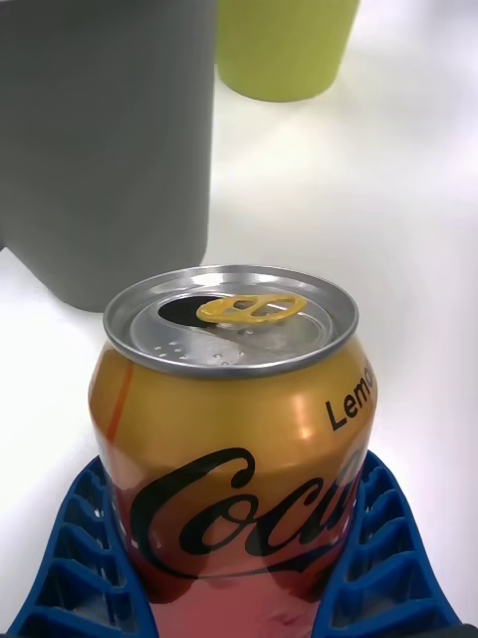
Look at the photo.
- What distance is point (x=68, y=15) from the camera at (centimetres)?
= 13.1
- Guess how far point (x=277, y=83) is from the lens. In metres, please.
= 0.452
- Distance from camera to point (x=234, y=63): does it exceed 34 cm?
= yes
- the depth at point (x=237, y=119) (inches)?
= 18.0
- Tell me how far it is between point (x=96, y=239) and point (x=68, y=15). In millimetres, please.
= 124
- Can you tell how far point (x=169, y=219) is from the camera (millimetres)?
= 262
